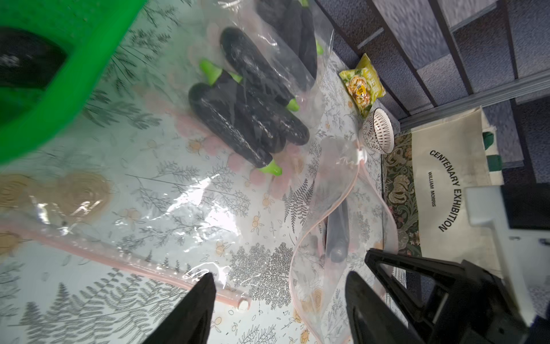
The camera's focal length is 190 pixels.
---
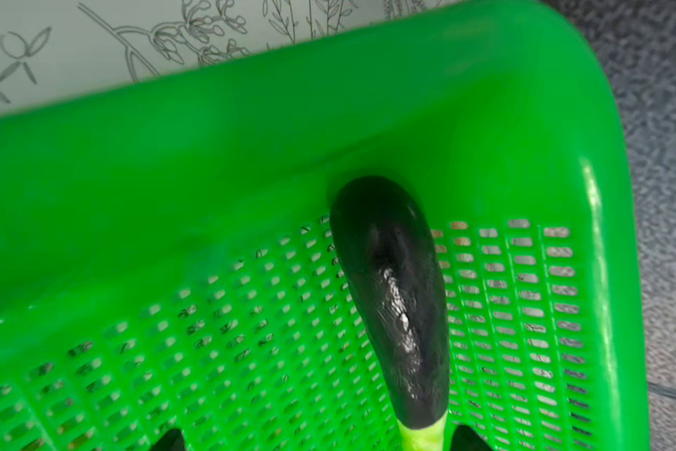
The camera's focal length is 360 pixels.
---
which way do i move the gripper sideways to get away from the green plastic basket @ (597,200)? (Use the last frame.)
Left
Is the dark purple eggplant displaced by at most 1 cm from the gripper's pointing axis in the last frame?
Nope
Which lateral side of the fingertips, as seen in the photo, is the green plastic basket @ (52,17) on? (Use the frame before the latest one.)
Left
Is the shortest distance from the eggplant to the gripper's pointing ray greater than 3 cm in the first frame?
Yep
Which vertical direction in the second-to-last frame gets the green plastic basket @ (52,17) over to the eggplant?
Down
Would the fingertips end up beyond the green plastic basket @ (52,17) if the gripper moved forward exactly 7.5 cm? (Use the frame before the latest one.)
Nope
